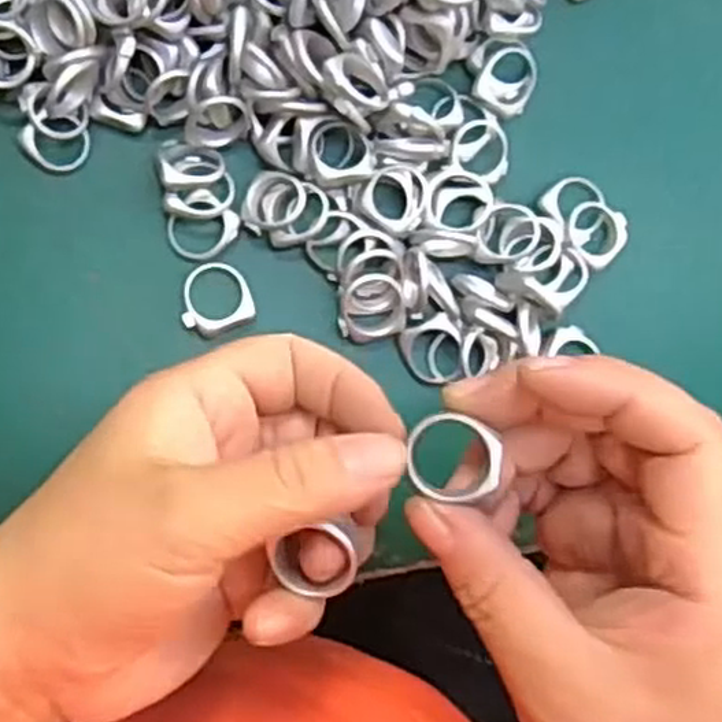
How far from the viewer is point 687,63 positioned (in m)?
0.34

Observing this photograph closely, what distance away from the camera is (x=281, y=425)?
10.46 inches

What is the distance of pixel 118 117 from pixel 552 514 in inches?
7.16

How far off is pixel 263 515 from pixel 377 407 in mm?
51

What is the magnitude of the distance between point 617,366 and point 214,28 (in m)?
0.17

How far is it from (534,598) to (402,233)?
12.3cm

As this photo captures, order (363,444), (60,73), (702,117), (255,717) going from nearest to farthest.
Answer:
(363,444)
(60,73)
(255,717)
(702,117)

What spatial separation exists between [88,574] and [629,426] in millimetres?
128

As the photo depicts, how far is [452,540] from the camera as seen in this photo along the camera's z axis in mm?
241

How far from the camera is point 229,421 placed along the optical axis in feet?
0.80

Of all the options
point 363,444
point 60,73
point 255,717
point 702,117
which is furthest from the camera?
point 702,117

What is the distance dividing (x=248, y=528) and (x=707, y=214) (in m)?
0.21

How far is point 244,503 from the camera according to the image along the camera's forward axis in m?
0.21

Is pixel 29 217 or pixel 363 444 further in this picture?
pixel 29 217

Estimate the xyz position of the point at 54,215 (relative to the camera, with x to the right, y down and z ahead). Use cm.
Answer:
(-10.3, -4.9, 29.9)

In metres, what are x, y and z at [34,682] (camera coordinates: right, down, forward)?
(-0.077, 0.075, 0.216)

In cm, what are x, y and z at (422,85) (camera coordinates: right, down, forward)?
(2.1, -9.6, 32.1)

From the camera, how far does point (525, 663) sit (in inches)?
9.22

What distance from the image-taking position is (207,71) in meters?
0.29

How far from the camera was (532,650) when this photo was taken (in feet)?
0.77

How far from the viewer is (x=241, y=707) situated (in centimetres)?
30.4
